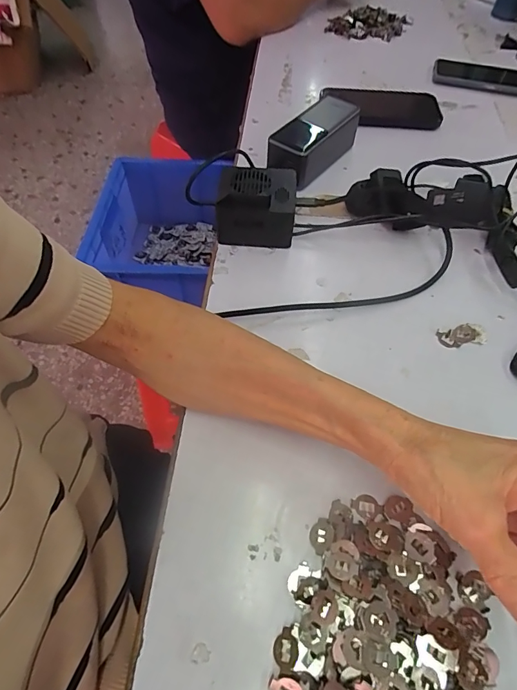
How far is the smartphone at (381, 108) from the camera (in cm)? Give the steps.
Edge pixels: (319, 97), (438, 104)
Actual size parallel to the image plane ≈ 16.8 cm
Size in pixels = sqrt((438 - 319)^2 + (104 - 97)^2) = 119 px
Focal length ≈ 420 px
Depth = focal length * actual size / size in pixels = 420 * 16.8 / 119 = 59.3 cm
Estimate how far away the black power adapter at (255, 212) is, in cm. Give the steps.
Edge pixels: (255, 167), (255, 246)
Actual size parallel to the image plane ≈ 7.9 cm
Size in pixels = 246 - 167 = 79 px
Depth = focal length * actual size / size in pixels = 420 * 7.9 / 79 = 42.0 cm
